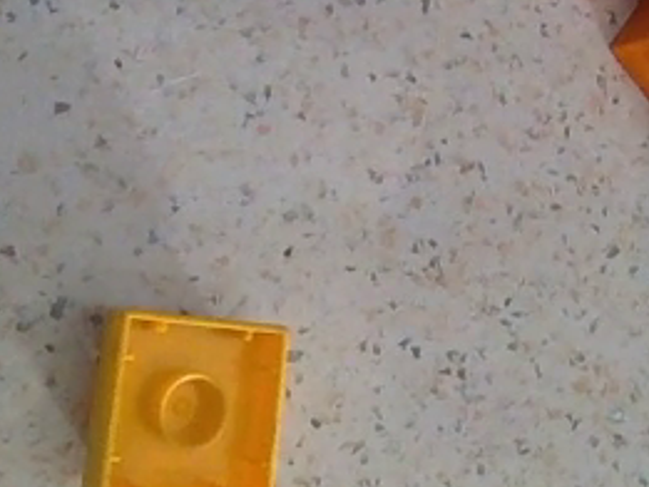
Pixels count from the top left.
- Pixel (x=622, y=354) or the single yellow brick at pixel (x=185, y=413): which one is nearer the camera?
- the single yellow brick at pixel (x=185, y=413)
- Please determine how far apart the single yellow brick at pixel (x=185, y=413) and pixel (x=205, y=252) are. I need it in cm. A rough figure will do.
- about 3 centimeters
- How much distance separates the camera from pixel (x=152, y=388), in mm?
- about 168 millimeters
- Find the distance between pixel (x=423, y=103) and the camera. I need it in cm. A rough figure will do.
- about 21 centimeters
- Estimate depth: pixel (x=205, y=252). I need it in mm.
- about 184 millimeters
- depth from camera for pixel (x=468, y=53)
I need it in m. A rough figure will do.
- about 0.22 meters
